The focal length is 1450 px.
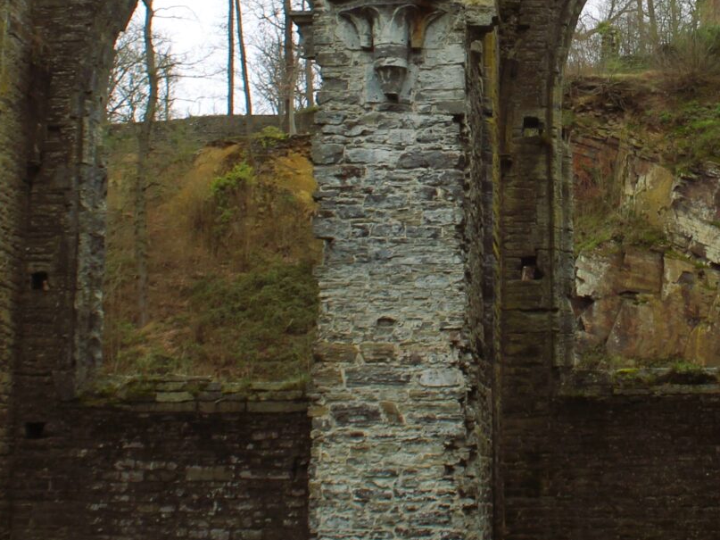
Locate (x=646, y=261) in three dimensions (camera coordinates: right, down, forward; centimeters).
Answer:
(386, -10, 1939)

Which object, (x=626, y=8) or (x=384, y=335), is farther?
(x=626, y=8)

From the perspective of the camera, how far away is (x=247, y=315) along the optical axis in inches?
861

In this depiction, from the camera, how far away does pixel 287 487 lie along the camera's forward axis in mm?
14021

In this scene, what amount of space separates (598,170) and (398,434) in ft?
37.2

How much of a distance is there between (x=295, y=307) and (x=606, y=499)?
350 inches

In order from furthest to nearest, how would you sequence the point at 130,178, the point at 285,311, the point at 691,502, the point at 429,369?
1. the point at 130,178
2. the point at 285,311
3. the point at 691,502
4. the point at 429,369

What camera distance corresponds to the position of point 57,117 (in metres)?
15.2

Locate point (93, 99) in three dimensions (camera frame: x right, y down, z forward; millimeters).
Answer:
(-2703, -1750, 15177)

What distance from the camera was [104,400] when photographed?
1450 cm

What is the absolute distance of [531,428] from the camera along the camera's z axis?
13.7m

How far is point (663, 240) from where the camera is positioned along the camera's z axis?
19588mm

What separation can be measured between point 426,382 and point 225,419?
4369 millimetres

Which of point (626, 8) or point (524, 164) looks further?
point (626, 8)

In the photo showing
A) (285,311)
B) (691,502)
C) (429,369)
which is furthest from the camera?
(285,311)

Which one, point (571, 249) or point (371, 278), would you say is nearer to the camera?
point (371, 278)

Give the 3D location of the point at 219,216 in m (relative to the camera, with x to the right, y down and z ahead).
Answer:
(-2.21, -0.86, 23.45)

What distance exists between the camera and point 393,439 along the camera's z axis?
1027 centimetres

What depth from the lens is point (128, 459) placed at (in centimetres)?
1437

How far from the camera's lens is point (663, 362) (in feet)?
58.1

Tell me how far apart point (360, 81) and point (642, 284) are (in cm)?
955

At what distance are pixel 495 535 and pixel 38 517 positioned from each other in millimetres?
4491

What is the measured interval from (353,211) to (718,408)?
4879 millimetres
